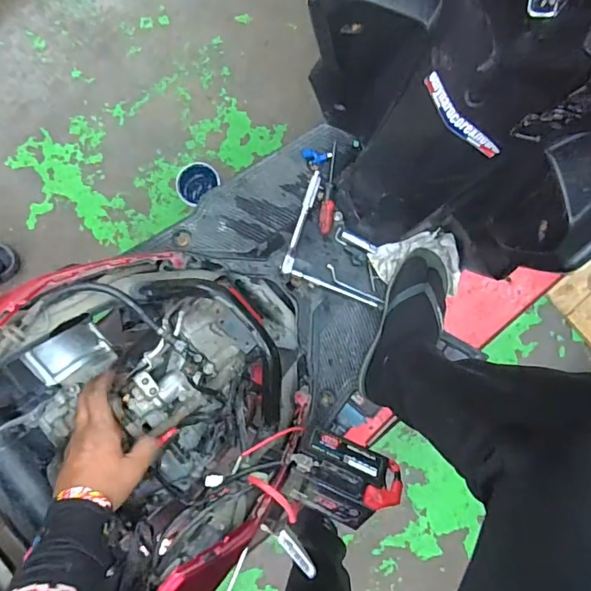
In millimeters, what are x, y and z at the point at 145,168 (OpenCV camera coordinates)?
(-393, -333, 1273)

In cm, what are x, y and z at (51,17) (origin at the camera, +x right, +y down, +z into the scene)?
(-65.1, -74.1, 128.7)

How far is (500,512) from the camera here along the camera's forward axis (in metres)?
0.413

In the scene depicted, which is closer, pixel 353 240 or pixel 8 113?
pixel 353 240

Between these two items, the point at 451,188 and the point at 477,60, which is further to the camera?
the point at 451,188

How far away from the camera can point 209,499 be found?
0.598 metres

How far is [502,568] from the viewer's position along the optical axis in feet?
1.308

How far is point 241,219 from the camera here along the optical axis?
0.830m

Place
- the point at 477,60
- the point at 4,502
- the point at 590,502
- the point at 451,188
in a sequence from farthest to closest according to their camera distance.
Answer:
the point at 451,188 > the point at 4,502 > the point at 477,60 > the point at 590,502

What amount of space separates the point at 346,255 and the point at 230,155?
584 mm

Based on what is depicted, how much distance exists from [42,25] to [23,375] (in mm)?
1087

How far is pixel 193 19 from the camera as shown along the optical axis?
1302 mm

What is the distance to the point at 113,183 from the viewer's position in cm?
126.9

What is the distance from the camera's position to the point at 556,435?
15.96 inches

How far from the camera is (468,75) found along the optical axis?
20.19 inches

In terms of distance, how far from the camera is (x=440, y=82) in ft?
1.803

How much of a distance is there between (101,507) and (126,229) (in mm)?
888

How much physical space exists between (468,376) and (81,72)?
1275mm

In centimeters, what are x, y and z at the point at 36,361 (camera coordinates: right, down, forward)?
(-35.7, 9.1, 66.4)

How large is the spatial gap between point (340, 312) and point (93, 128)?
882 mm

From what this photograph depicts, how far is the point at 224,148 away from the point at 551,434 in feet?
3.523

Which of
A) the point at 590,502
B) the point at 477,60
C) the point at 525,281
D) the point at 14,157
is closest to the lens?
the point at 590,502

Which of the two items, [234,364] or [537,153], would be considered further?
[234,364]
